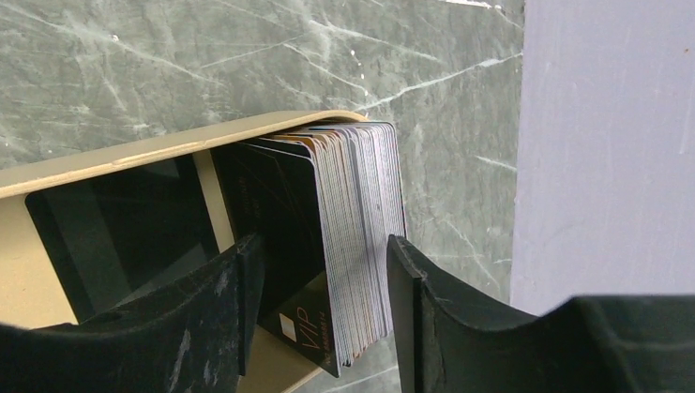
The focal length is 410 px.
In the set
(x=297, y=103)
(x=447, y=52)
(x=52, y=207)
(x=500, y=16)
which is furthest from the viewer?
(x=500, y=16)

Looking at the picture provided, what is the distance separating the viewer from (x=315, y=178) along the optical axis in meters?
0.123

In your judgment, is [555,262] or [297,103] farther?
[555,262]

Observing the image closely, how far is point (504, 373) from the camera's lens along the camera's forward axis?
0.049 m

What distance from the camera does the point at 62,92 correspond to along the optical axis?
0.128 meters

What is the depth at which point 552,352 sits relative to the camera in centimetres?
3.8

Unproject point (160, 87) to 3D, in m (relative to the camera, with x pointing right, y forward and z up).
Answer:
(-0.069, 0.148, 0.040)

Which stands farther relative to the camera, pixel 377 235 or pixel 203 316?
pixel 377 235

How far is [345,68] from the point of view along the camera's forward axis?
203 mm

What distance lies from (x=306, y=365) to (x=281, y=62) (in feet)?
0.418

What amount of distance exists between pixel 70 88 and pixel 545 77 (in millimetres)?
310

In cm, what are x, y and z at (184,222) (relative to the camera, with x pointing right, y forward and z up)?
(-6.3, 15.7, -1.0)

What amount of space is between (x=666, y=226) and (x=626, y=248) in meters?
0.030

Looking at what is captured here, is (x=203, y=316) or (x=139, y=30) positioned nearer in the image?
(x=203, y=316)

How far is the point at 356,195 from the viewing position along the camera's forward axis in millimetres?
135

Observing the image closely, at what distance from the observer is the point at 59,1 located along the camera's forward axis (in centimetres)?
12.4

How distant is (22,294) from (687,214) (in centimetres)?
35.7

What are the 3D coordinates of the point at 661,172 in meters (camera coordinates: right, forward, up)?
(0.212, 0.274, 0.016)

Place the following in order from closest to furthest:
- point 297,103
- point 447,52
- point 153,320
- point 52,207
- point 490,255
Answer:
1. point 153,320
2. point 52,207
3. point 297,103
4. point 447,52
5. point 490,255

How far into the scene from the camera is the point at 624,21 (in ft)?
0.885

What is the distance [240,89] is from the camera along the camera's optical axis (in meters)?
0.168

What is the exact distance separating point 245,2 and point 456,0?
5.82 inches
